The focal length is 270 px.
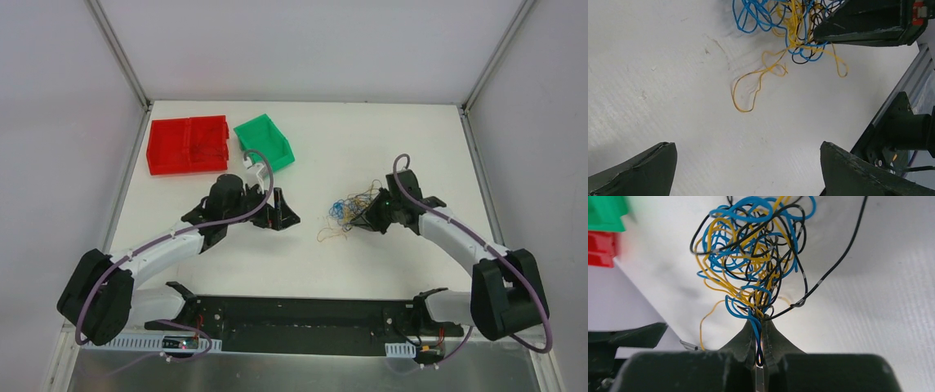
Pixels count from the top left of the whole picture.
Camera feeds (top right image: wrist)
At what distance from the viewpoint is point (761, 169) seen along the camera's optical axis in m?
0.289

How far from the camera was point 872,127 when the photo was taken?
464mm

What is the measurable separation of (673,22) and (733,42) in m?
0.067

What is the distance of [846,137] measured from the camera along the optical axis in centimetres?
40.4

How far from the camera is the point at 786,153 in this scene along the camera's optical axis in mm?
318

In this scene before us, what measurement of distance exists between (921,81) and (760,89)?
19.20 inches

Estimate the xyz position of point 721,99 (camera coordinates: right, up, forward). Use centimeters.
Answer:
(-4.0, -0.2, 26.8)

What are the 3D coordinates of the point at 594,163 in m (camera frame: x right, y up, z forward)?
(-0.124, -0.049, 0.187)

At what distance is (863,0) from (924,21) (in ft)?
0.192

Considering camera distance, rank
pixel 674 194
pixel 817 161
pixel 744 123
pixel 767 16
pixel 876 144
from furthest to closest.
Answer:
pixel 876 144 → pixel 817 161 → pixel 767 16 → pixel 744 123 → pixel 674 194

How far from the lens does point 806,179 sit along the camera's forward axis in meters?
0.334

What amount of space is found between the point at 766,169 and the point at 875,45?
176 millimetres

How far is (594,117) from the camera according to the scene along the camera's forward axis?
0.192 m

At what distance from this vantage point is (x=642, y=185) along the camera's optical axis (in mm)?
101

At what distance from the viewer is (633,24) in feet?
0.724

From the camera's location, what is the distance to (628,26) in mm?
217

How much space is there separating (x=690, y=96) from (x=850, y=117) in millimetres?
268

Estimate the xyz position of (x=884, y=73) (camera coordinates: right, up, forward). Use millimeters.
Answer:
(227, 44, 506)

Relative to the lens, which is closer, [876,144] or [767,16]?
[767,16]

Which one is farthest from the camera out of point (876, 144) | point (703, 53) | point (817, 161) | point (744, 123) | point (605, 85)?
point (876, 144)

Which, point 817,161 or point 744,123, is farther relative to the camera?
point 817,161

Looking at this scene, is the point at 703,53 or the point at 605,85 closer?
the point at 605,85

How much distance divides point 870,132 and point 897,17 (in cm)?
24.9
